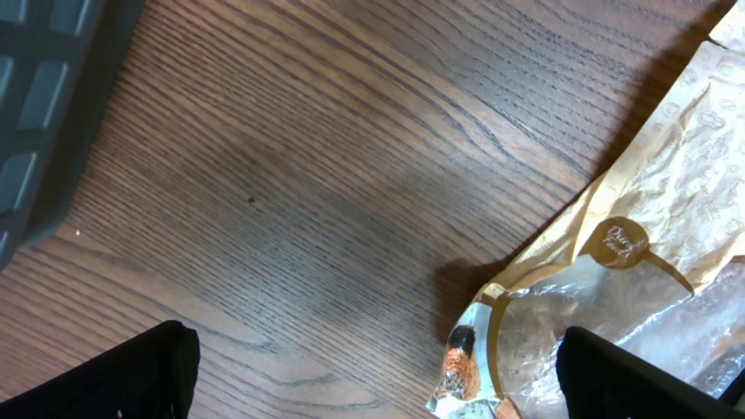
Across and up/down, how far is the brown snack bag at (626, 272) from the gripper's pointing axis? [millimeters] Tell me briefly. Move the gripper 109 mm right and 22 mm down.
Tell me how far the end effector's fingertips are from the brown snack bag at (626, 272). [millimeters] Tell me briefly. About 127 mm straight-line.
